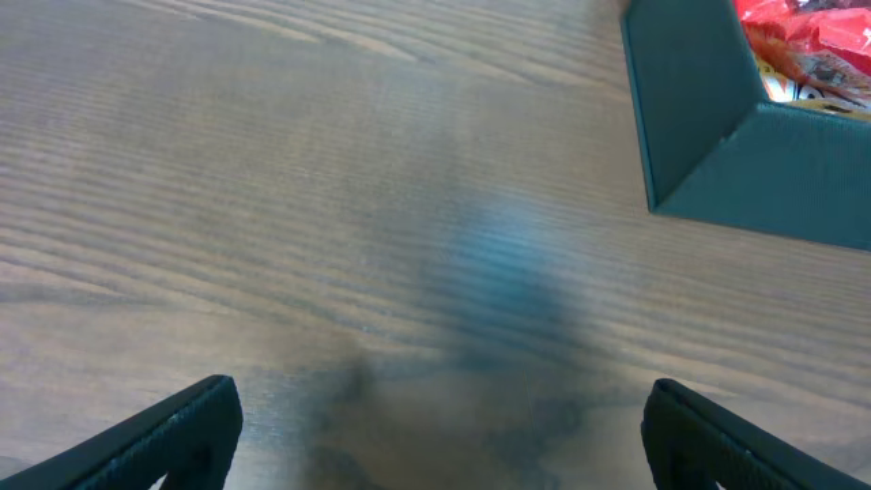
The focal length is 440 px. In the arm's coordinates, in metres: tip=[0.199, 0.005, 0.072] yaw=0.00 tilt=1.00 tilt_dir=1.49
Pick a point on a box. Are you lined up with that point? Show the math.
Box: at (757, 164)
Where the gripper would land if it went straight down: (406, 447)
Gap right in the picture ≈ 0.148 m
Gap up in the picture ≈ 0.112 m
Picture right, in the arm's axes = (cos(yaw), sin(yaw)) = (cos(0.00), sin(0.00)) = (1.000, 0.000)
Picture up, in the arm's axes = (-sin(yaw), cos(yaw)) = (0.000, 1.000)
Move = gap right × picture right + gap up × picture up = 0.148 × (1.000, 0.000) + 0.112 × (0.000, 1.000) = (0.148, 0.112) m
Target = tip + move = (0.199, 0.005) + (0.148, 0.112) = (0.347, 0.117) m
Length of the move = √(0.148² + 0.112²) = 0.186 m
Lined up (within 0.02 m)? 0.186 ≥ 0.02, so no
